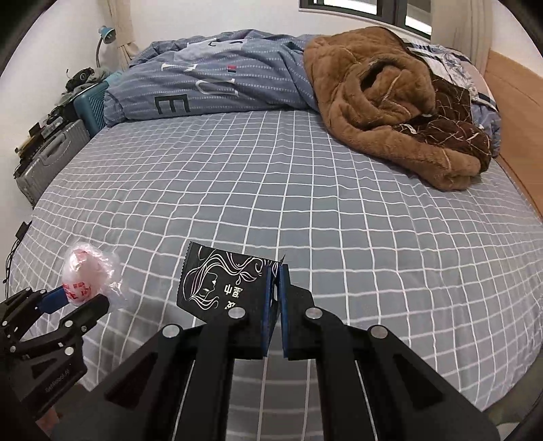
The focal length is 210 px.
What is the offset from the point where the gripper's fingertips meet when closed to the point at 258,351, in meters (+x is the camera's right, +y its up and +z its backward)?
(-0.008, -0.010, 0.065)

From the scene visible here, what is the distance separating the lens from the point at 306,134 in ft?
1.867

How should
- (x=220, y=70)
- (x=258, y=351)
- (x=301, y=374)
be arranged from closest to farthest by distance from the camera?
(x=258, y=351), (x=301, y=374), (x=220, y=70)

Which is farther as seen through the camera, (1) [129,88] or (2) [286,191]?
(1) [129,88]

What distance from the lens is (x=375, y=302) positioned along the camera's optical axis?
251 mm

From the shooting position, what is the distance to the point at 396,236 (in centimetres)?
32.0

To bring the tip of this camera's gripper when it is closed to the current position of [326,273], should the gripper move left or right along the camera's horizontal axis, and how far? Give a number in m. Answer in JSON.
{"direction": "right", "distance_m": 0.069}

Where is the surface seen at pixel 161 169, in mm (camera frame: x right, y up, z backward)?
(-289, 129, -454)

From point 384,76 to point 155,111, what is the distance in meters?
0.833

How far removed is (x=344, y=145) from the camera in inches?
21.01

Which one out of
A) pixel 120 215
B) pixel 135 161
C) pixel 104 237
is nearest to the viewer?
pixel 104 237

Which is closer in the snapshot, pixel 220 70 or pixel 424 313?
pixel 424 313

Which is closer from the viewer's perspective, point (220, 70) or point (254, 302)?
point (254, 302)

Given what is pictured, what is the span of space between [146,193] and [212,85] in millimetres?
465

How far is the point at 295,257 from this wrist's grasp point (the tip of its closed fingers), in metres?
0.169

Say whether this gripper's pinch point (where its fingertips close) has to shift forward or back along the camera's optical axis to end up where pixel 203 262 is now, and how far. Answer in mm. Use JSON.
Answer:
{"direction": "forward", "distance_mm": 37}

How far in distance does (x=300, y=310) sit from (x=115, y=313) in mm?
310

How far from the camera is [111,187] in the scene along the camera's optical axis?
1.350 ft

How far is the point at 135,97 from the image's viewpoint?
2.003ft

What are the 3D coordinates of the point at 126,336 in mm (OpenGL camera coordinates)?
(-212, -163, -205)

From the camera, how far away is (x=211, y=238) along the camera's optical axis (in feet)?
1.042

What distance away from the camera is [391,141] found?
17.01 inches

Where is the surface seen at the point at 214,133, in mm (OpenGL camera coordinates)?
(-191, 268, -579)

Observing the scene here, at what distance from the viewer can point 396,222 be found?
34.0 centimetres

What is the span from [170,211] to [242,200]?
14.0 centimetres

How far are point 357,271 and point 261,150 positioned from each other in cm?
37.0

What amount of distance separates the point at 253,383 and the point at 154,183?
0.436m
